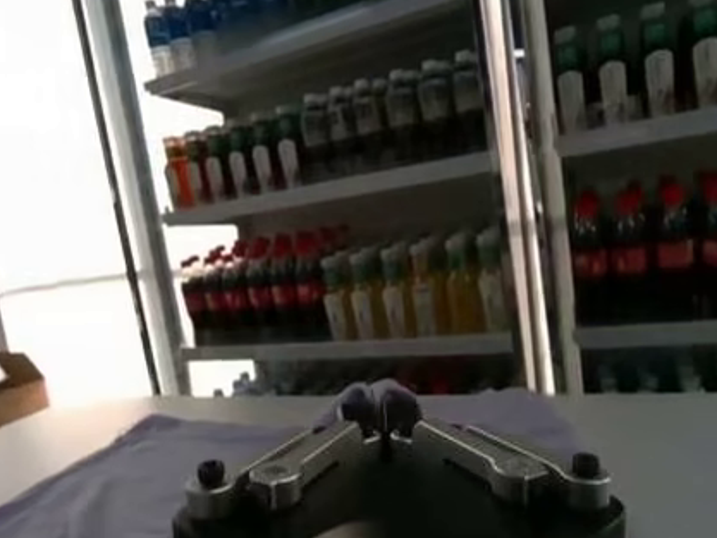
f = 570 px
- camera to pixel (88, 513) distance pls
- About 52.0 centimetres.
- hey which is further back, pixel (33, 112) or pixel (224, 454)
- Pixel (33, 112).
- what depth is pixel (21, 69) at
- About 261.2 centimetres.
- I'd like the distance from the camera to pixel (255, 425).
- About 65.9 centimetres.
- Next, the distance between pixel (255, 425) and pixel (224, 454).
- About 7.1 centimetres.
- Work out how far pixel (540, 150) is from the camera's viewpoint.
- About 107.9 centimetres.
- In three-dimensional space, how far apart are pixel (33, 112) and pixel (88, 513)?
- About 260.7 centimetres.
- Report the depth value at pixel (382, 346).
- About 123.3 centimetres.
